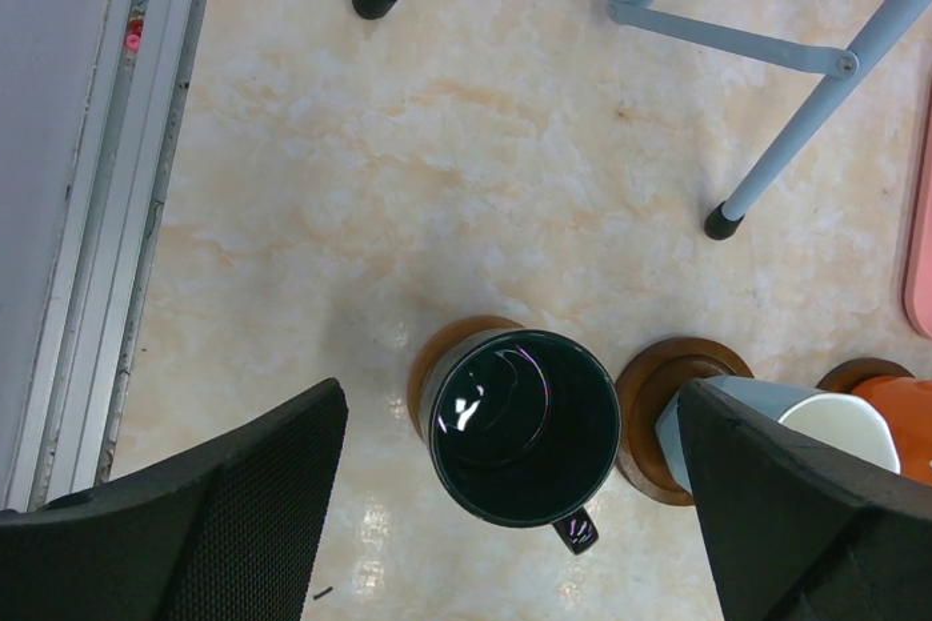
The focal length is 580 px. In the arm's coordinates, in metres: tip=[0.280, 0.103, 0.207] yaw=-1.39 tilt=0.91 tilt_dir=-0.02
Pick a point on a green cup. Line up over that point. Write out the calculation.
Green cup: at (519, 424)
Where the gripper would land: (452, 369)
Error right in the picture ≈ 0.051 m
Error up in the picture ≈ -0.038 m
Picture right, in the arm's axes = (cos(yaw), sin(yaw)) = (cos(-1.39), sin(-1.39)) = (0.180, -0.984)
Picture up, in the arm's axes = (-sin(yaw), cos(yaw)) = (0.984, 0.180)
Move = error right × picture right + error up × picture up = 0.051 × (0.180, -0.984) + (-0.038) × (0.984, 0.180) = (-0.028, -0.057) m
Target = tip + move = (0.280, 0.103) + (-0.028, -0.057) = (0.252, 0.046) m
Distance to move = √((-0.028)² + (-0.057)²) = 0.064 m
Lined up already (within 0.02 m)? 0.064 ≥ 0.02, so no
